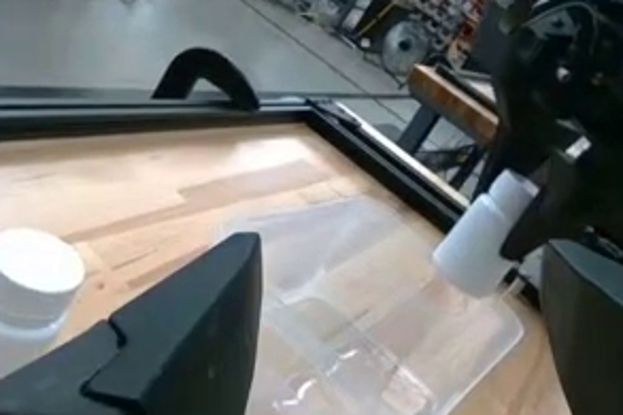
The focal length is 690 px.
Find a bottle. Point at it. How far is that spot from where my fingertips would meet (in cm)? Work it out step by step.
Where the fingertips would meet: at (413, 276), depth ~ 11.0 cm
Bottle: at (468, 262), depth ~ 39.7 cm
Ahead = object depth - fingertip depth = 39.7 - 11.0 = 28.7 cm
Right of the fingertips ~ 5.9 cm
Down from the fingertips ~ 4.3 cm
Distance = sqrt(ahead**2 + right**2 + down**2) = sqrt(28.7**2 + 5.9**2 + 4.3**2) = 29.6 cm
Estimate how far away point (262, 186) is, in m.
0.617
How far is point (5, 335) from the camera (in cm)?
25.1
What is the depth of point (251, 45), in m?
4.151
